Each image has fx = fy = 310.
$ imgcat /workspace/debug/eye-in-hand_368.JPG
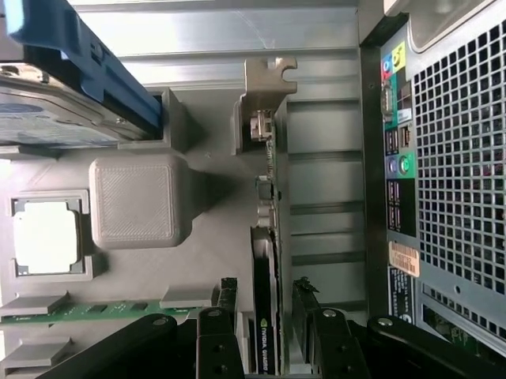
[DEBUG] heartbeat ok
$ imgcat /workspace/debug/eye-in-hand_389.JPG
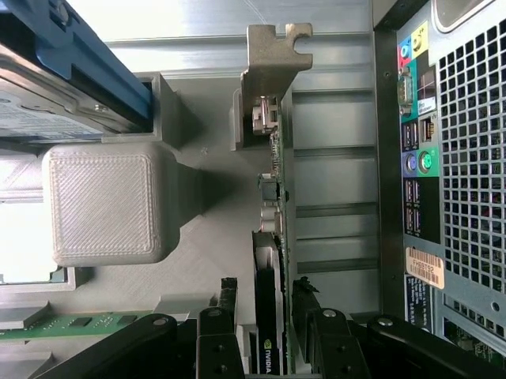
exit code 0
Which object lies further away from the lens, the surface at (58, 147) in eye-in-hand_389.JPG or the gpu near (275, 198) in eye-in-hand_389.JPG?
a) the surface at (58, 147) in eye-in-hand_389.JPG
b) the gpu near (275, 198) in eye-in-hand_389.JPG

b

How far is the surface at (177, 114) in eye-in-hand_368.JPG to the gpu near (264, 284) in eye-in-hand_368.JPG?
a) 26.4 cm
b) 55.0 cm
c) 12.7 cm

c

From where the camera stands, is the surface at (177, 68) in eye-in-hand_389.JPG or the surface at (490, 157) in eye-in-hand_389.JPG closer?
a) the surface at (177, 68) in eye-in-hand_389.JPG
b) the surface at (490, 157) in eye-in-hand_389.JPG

b

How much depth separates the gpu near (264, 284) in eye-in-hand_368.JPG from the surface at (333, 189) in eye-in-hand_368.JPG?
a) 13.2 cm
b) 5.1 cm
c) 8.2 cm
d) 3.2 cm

c

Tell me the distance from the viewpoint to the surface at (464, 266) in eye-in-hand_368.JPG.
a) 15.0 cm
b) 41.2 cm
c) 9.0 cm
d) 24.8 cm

a

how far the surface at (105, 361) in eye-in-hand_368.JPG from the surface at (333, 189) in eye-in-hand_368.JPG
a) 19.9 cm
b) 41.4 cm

a

